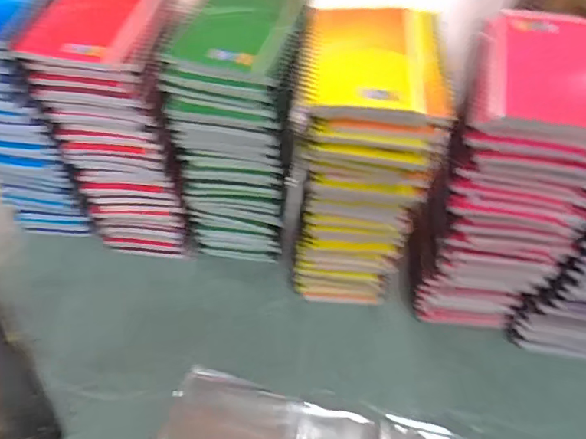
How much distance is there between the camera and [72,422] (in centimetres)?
46.5

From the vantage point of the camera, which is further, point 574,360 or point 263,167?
point 574,360

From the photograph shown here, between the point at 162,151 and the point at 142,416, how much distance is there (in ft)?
0.853

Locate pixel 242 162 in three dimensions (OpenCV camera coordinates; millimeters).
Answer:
(-48, -53, 473)

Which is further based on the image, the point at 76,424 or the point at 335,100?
the point at 76,424

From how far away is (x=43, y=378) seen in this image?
48.4cm

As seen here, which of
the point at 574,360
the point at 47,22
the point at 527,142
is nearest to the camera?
the point at 527,142

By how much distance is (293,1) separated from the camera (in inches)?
17.88

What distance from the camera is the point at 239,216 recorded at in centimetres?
54.4

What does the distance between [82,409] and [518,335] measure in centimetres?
44.0

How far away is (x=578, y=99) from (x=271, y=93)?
21.7 centimetres

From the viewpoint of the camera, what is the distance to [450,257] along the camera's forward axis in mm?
454

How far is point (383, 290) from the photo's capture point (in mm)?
551

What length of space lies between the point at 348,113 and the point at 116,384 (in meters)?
0.354

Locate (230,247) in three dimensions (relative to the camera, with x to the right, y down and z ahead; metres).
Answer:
(-0.073, 0.033, 0.581)

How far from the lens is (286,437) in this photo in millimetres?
457

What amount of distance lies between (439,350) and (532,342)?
0.089 meters

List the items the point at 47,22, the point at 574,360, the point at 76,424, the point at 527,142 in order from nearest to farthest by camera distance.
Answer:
the point at 527,142 < the point at 47,22 < the point at 76,424 < the point at 574,360

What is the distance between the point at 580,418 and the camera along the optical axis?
504 millimetres

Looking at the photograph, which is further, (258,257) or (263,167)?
(258,257)

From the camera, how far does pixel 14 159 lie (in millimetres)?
521

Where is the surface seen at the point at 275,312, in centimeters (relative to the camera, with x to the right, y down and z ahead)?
(-2.0, 10.3, 55.8)

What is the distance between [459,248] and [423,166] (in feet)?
0.289
